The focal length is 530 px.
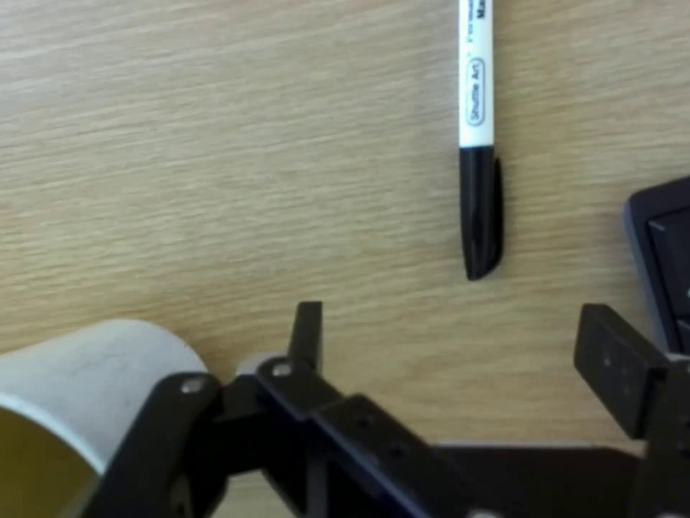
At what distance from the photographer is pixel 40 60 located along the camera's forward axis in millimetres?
221

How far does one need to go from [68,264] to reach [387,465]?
208 mm

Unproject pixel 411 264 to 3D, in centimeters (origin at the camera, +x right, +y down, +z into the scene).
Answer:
(2.8, 0.2, 21.8)

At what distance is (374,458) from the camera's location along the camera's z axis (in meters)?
0.083

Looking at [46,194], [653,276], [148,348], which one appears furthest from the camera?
[46,194]

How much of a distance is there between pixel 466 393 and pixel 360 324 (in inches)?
2.16

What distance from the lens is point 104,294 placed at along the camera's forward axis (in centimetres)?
24.2

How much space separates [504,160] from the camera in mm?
203

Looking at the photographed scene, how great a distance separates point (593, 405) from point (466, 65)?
0.487 feet

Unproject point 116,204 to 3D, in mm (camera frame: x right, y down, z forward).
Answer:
(-99, -23, 231)

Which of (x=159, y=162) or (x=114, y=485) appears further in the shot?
(x=159, y=162)

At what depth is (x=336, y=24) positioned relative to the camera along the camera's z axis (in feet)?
0.658

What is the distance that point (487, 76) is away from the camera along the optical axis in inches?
7.48

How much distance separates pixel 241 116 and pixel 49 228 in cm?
10.2

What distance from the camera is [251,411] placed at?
0.112 m

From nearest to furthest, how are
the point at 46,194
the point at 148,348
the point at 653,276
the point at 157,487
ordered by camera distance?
the point at 157,487 < the point at 653,276 < the point at 148,348 < the point at 46,194

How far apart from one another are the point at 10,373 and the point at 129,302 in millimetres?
84

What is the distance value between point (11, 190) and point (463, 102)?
0.647 feet

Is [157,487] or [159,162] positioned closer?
[157,487]

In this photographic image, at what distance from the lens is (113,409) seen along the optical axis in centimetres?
16.2

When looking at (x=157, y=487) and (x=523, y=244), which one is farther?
(x=523, y=244)

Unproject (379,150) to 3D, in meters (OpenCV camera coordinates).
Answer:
(0.014, -0.043, 0.209)

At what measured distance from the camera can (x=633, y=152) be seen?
0.639 feet
